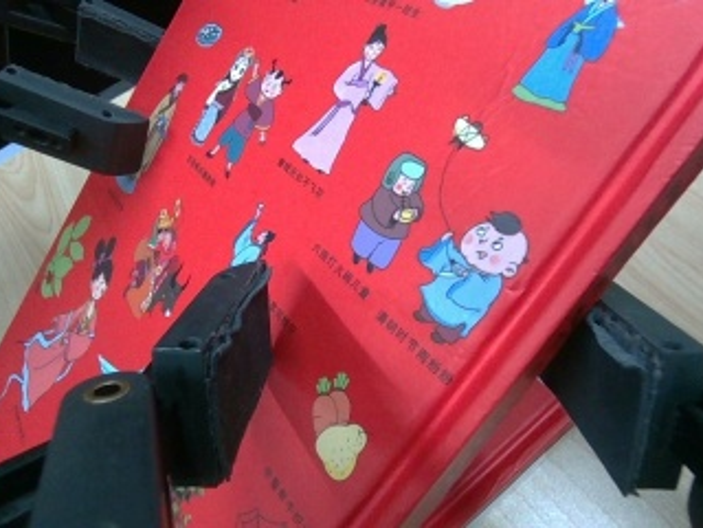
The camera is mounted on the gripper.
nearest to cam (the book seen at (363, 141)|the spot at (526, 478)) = book seen at (363, 141)
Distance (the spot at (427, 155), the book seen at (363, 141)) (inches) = 0.6
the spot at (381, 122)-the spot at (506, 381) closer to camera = spot at (506, 381)
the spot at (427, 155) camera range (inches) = 3.3
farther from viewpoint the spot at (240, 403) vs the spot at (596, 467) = spot at (596, 467)
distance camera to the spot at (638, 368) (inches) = 2.5
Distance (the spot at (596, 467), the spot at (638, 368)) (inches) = 5.5
